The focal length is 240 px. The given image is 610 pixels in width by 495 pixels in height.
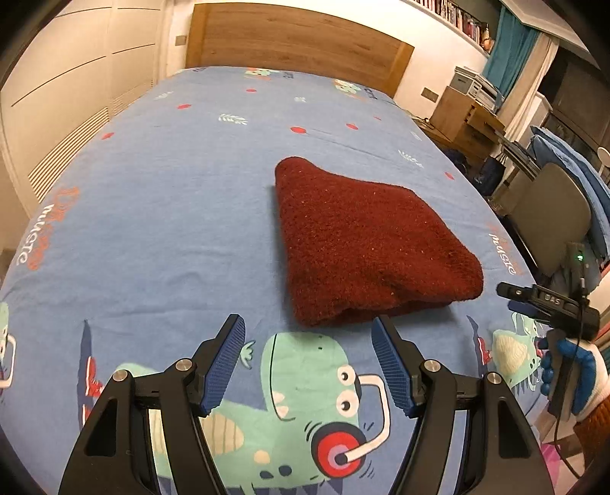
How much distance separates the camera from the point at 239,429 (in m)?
0.157

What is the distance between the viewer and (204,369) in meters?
0.073

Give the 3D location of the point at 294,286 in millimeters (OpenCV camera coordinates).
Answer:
(-9, 24, 215)

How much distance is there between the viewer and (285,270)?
26.4 centimetres

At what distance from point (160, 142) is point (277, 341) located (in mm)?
456

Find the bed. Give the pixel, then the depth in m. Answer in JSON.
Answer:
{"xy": [172, 198], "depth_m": 0.293}

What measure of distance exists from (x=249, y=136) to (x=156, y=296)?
0.400 meters

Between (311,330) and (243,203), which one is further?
(243,203)

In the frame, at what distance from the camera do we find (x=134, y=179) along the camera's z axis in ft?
0.990

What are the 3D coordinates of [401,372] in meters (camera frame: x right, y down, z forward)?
(0.035, 0.041, 0.074)

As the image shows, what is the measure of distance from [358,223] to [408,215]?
0.090 m

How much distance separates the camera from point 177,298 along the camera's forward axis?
21.2cm

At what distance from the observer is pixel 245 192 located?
331 mm

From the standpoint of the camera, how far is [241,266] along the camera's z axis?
0.832 feet

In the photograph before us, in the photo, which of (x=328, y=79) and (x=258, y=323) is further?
(x=328, y=79)

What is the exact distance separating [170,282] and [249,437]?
170 millimetres

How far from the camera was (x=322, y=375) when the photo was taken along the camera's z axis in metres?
0.204
